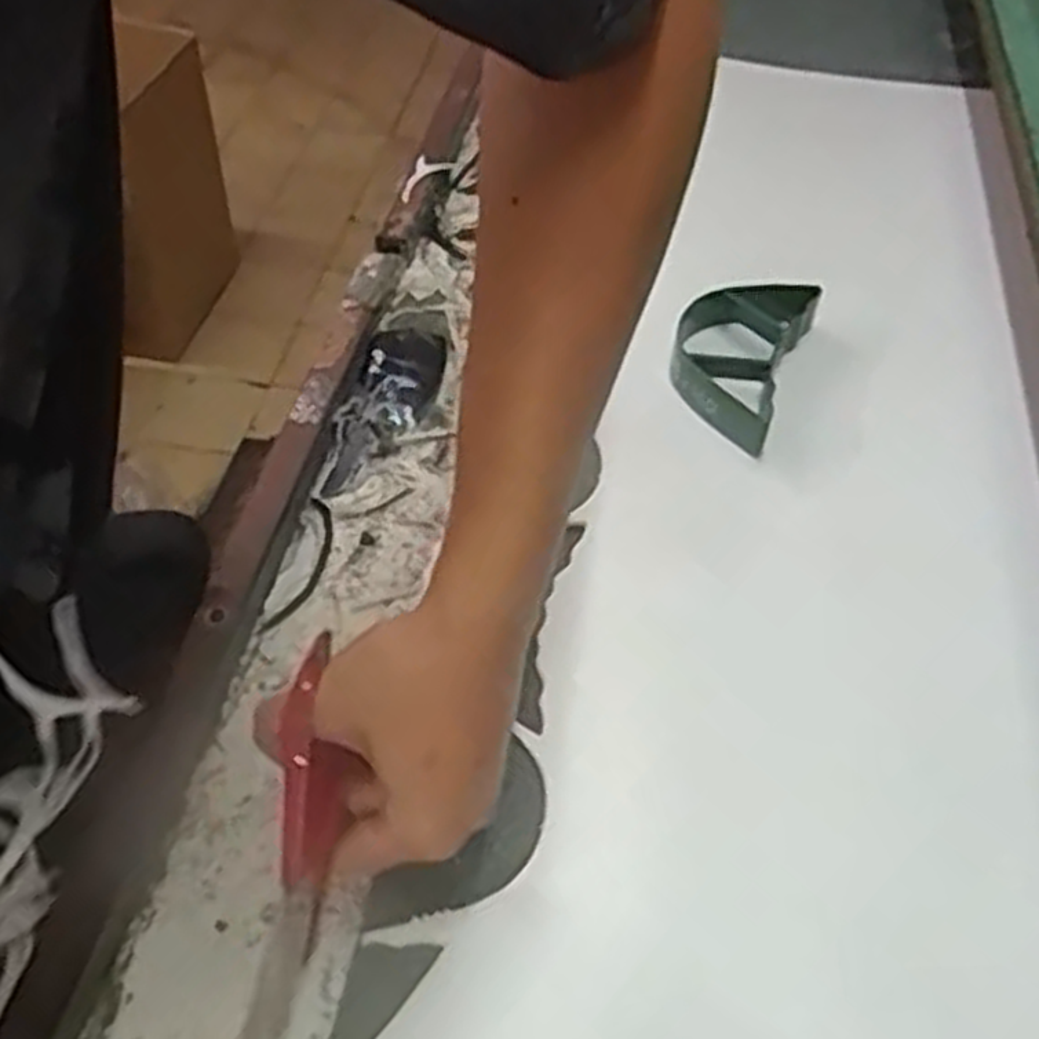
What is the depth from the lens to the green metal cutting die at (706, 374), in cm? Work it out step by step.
Opposite edges: (817, 286), (751, 457)
Actual size across the view ≈ 11.9 cm
Size in pixels = √((817 - 751)² + (457 - 286)²) = 183 px
Focal length ≈ 1090 px
Depth = focal length × actual size / size in pixels = 1090 × 11.9 / 183 = 70.9 cm
